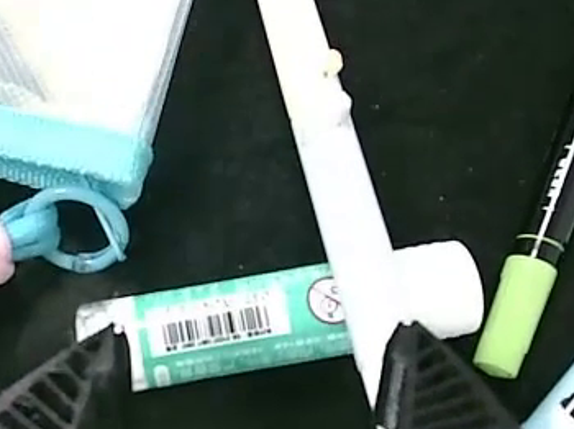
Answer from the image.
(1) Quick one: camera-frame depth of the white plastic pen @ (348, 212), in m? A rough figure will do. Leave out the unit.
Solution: 0.14
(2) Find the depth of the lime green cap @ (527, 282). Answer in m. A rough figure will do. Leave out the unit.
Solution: 0.15
